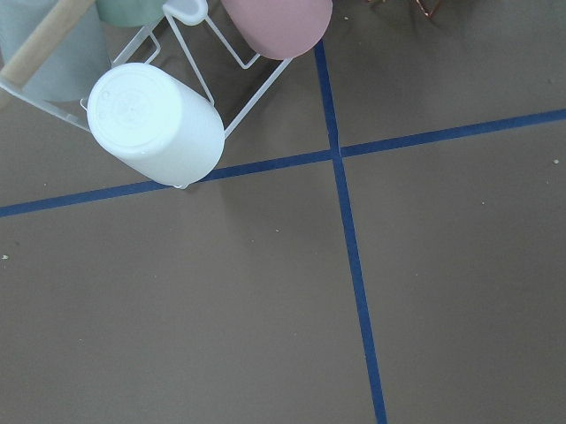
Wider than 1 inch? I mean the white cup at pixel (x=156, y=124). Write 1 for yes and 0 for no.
1

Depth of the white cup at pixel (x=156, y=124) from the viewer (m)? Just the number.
0.238

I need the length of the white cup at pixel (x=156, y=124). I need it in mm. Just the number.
101

